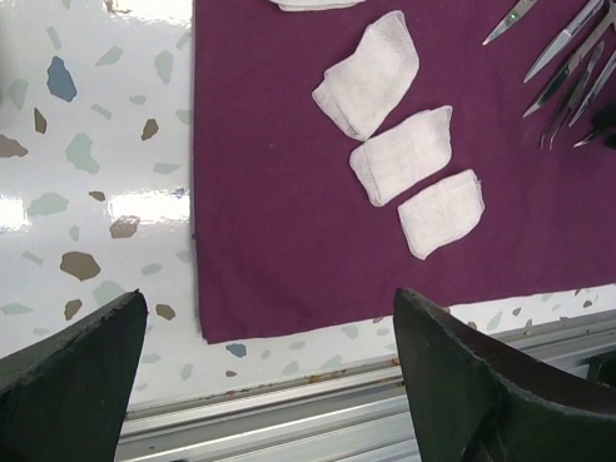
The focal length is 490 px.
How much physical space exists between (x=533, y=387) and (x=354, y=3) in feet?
0.865

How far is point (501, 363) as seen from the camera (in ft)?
0.295

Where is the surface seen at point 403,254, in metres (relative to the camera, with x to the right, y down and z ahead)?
(0.070, 0.017, 0.360)

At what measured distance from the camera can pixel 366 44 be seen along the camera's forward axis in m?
0.293

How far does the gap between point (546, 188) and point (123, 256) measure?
333mm

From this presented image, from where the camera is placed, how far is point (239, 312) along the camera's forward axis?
31.3 centimetres

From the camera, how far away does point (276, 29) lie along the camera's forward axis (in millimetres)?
274

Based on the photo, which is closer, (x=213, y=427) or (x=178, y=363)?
(x=178, y=363)

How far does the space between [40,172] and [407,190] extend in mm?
230

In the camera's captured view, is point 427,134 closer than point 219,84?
No

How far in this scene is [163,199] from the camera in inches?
10.94

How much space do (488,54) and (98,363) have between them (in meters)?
0.330

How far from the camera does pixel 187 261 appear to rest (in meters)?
0.294

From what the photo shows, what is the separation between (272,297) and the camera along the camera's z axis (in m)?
0.321

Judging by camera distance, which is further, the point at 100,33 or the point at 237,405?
the point at 237,405

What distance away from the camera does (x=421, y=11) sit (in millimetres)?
309

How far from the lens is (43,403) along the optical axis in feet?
0.279

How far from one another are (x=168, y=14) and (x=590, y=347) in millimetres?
502

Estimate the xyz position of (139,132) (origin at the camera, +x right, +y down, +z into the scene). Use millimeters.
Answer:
(-92, -54, 262)

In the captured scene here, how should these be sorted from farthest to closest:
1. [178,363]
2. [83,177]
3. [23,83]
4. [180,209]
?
1. [178,363]
2. [180,209]
3. [83,177]
4. [23,83]

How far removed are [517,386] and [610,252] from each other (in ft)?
1.529

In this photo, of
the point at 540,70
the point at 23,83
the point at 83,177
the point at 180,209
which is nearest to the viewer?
the point at 23,83

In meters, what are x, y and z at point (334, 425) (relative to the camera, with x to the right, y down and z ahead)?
(0.021, 0.151, 0.384)
